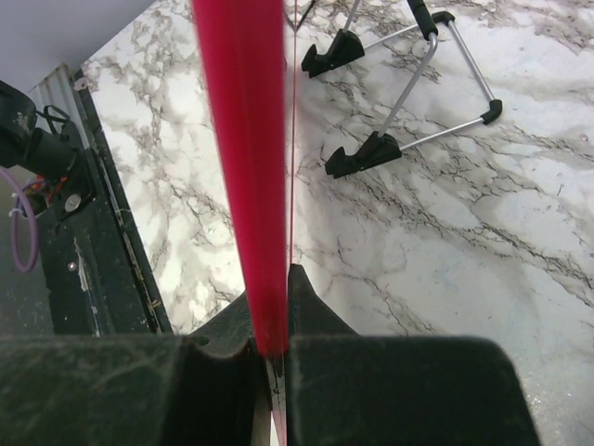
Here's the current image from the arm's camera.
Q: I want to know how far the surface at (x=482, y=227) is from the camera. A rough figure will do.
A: 30 centimeters
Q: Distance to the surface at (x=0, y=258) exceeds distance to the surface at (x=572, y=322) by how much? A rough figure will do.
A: 29 centimeters
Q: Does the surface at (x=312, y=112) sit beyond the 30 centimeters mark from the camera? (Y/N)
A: Y
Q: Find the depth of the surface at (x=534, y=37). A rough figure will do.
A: 35 centimeters
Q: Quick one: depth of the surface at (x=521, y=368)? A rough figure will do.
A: 26 centimeters
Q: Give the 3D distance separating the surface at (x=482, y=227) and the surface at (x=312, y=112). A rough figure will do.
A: 22 centimeters
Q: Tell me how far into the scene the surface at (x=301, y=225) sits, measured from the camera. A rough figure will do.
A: 37 centimeters
